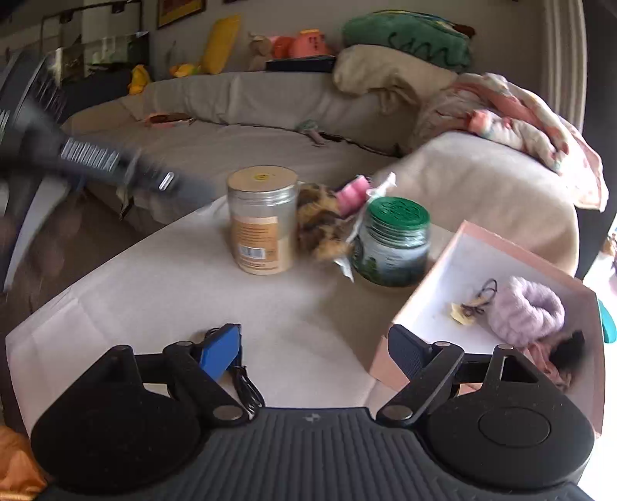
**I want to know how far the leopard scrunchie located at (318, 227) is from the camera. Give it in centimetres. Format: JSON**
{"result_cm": 26.3}

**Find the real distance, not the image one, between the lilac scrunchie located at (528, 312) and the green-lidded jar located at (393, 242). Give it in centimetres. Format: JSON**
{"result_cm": 14.8}

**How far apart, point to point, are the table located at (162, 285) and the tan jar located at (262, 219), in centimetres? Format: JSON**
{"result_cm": 13.8}

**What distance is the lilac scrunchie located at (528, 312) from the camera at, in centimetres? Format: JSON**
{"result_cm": 20.5}

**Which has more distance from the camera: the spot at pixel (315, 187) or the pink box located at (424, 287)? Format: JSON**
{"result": "spot at pixel (315, 187)"}

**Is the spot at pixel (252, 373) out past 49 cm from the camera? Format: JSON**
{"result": false}

